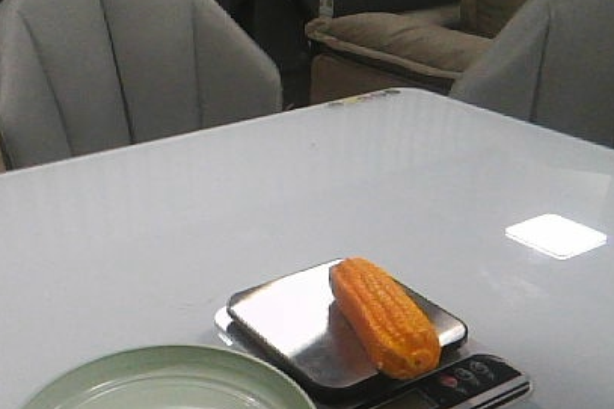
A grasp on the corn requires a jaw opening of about 0.043 m.
